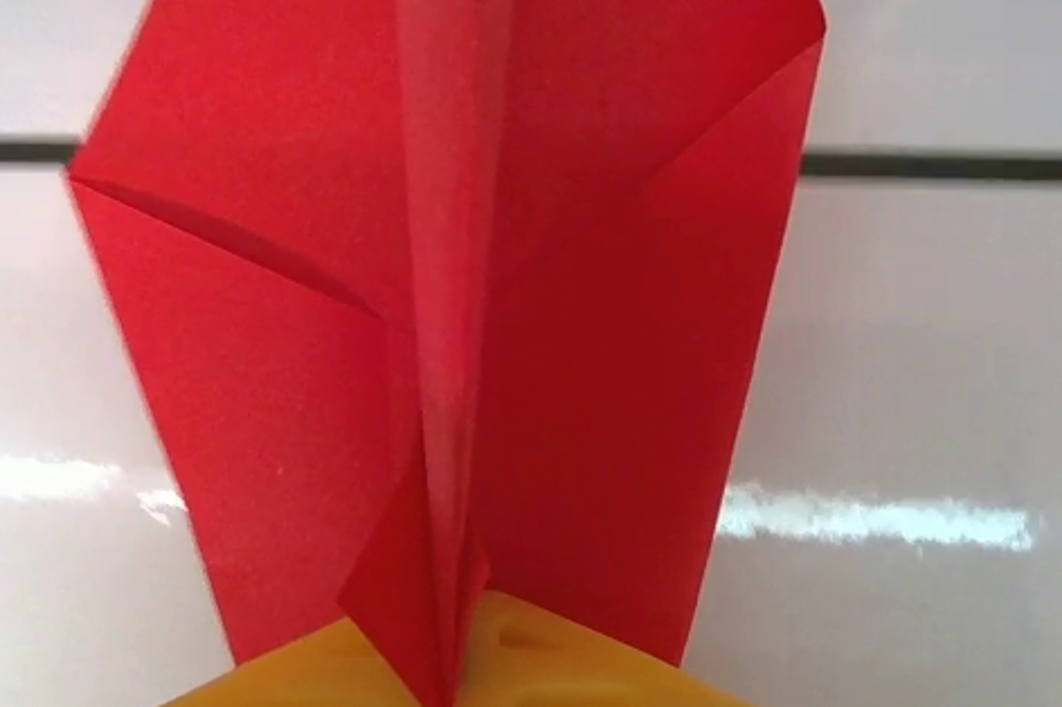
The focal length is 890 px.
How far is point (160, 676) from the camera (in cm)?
10.9
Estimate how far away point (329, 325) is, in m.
0.10
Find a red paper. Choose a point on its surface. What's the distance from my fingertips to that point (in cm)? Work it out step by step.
Where the fingertips would meet: at (446, 646), depth ≈ 9.3 cm
Red paper: at (435, 172), depth ≈ 9.7 cm
Ahead = object depth − fingertip depth = 9.7 − 9.3 = 0.4 cm
Right of the fingertips ≈ -0.1 cm
Down from the fingertips ≈ -5.0 cm
Straight-line distance = √(ahead² + right² + down²) = √(0.4² + (-0.1)² + (-5.0)²) = 5.0 cm
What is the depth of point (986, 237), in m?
0.11
